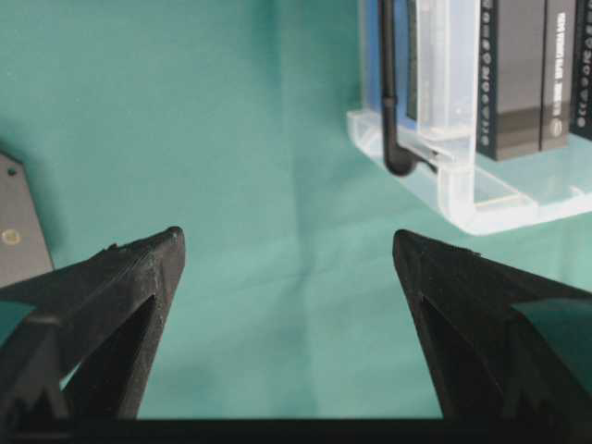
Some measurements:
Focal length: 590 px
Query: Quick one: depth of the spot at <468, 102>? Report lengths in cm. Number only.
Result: 28.9
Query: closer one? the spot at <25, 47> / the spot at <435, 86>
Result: spot at <435, 86>
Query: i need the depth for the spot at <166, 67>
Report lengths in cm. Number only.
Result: 39.7
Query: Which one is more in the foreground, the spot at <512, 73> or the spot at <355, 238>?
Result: spot at <512, 73>
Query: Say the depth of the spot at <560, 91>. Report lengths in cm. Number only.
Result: 35.7
